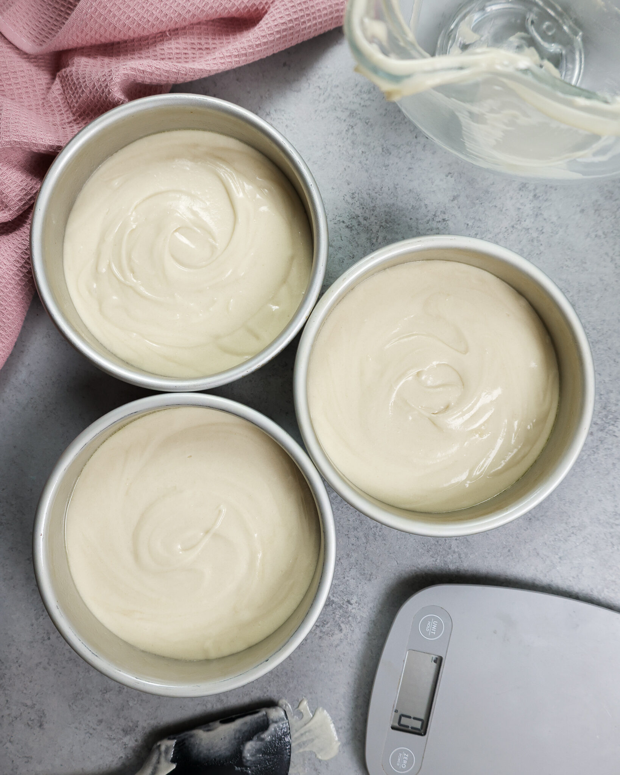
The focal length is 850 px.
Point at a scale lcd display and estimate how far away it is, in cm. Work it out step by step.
Location: (416, 692)
Edge pixels: (407, 732), (424, 652)
Size in the image = sqrt((424 - 407)^2 + (732 - 652)^2) = 82 px
Actual size: about 4.8 cm
Distance = focal length * actual size / size in the image = 850 * 4.8 / 82 = 49.8 cm
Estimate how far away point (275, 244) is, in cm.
46.7
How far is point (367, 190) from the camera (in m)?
0.496
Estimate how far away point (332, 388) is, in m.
0.451
